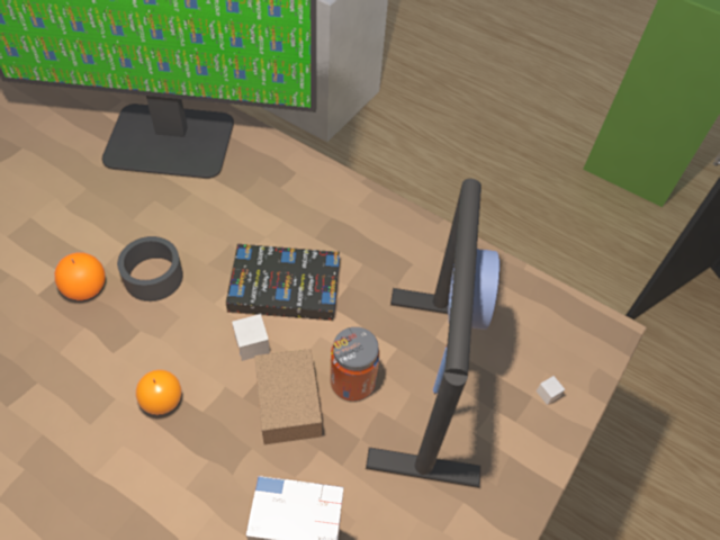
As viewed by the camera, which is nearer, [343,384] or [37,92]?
[343,384]

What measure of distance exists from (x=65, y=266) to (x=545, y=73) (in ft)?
6.47

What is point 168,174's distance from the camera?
129.3cm

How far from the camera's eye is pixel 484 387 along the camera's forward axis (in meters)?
1.08

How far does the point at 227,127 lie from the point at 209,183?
0.14m

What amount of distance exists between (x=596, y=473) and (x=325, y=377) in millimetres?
945

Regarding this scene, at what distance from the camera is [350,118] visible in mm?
2362

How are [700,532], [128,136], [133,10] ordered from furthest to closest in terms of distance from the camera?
1. [700,532]
2. [128,136]
3. [133,10]

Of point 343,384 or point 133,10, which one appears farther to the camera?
point 133,10

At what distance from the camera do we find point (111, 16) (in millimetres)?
1120

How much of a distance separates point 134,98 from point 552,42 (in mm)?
1793

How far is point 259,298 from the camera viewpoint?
111.8 centimetres

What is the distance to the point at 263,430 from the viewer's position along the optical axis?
38.16 inches

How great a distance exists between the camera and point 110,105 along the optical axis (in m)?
1.39

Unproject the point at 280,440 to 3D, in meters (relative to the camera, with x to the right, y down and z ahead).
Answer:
(-0.112, 0.241, 1.008)

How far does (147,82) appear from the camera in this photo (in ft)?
4.02

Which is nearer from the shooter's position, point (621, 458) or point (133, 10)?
point (133, 10)

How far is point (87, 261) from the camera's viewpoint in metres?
1.10

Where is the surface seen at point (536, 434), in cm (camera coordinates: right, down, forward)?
(25.8, 24.1, 104.2)

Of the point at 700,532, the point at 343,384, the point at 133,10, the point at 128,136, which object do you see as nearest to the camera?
the point at 343,384

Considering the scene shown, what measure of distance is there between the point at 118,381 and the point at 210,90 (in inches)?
20.26

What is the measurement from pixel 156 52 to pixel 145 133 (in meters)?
0.21

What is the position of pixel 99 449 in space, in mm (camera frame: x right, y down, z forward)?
(-364, 251, 996)
